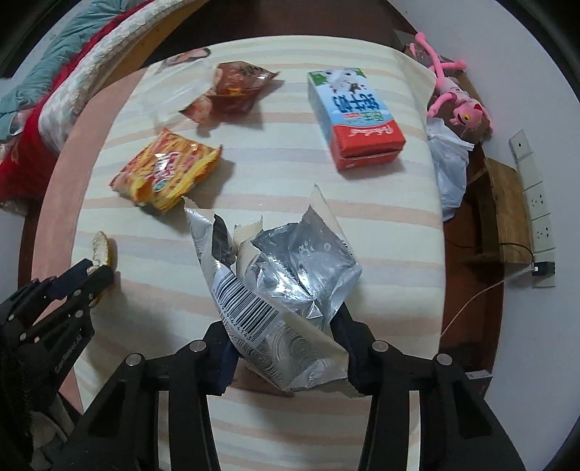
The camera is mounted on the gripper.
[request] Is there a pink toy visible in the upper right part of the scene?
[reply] Yes, a pink toy is visible in the upper right part of the scene.
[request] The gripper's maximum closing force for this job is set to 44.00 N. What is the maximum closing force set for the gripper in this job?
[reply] The maximum closing force is set to 44.00 N.
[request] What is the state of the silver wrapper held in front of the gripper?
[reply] The silver wrapper is crumpled.
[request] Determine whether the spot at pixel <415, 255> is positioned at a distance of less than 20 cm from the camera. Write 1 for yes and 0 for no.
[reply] 1
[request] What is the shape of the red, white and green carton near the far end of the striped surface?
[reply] Rectangular box
